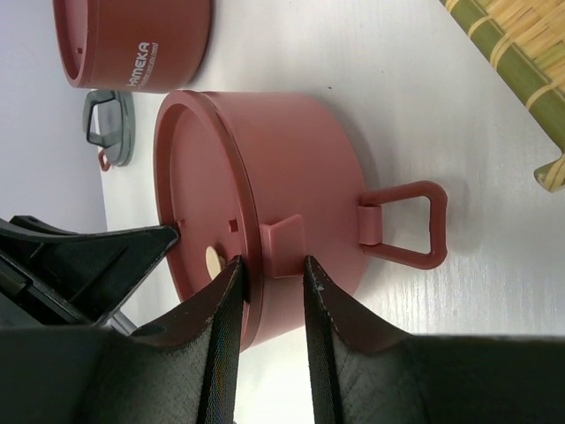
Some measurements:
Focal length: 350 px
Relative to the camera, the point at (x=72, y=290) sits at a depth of 0.227 meters.
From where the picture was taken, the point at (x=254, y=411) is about 0.318 meters away.
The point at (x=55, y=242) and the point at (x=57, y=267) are 0.017 meters apart.
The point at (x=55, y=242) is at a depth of 0.223 meters.
